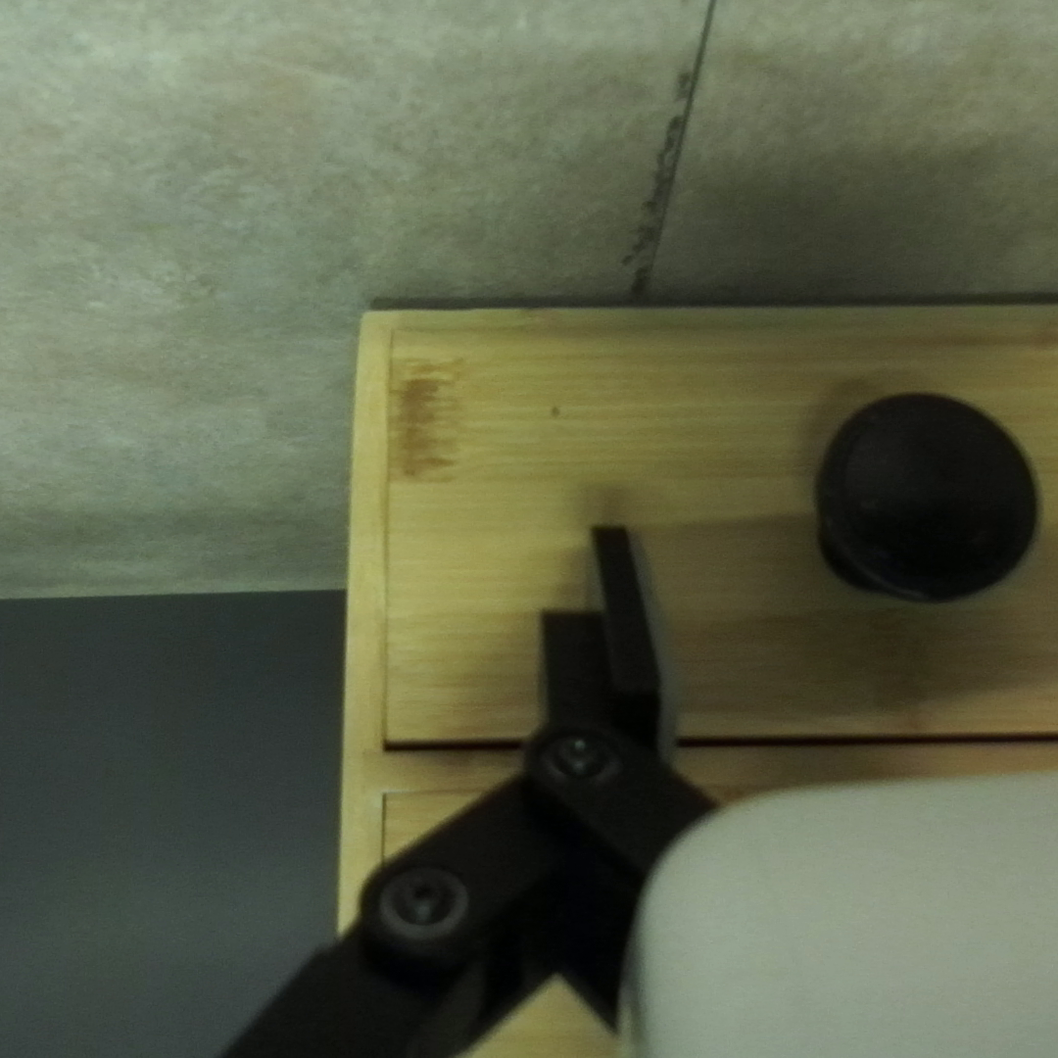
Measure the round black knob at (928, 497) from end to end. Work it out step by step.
True span ≈ 3.2 cm
Endpoints: (816, 497), (1037, 497)
Span in pixels = 1037 - 816 = 221 px
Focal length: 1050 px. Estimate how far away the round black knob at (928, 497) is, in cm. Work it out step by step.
Distance = focal length · true span / span in pixels = 1050 · 3.2 / 221 = 15.2 cm
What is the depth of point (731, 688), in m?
0.16
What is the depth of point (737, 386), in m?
0.17
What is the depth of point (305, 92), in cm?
13.5
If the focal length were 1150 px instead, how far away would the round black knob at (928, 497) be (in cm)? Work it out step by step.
Distance = focal length · true span / span in pixels = 1150 · 3.2 / 221 = 16.7 cm
